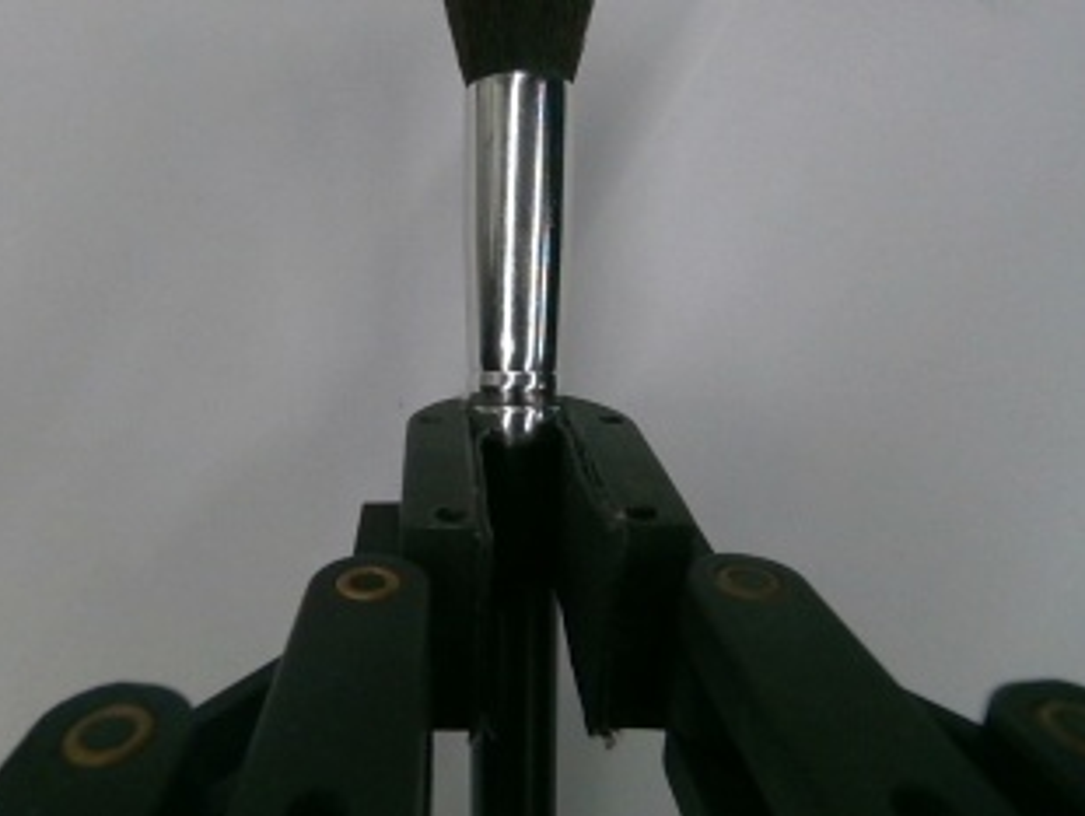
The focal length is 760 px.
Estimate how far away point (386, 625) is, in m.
0.063
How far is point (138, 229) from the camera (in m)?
0.143
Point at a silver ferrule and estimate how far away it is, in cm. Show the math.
Location: (516, 99)
Endpoints: (516, 75), (516, 408)
Apparent size = 408 - 75 = 333 px
Actual size ≈ 3.6 cm
Distance = focal length × actual size / apparent size = 760 × 3.6 / 333 = 8.2 cm
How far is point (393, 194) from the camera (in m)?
0.140
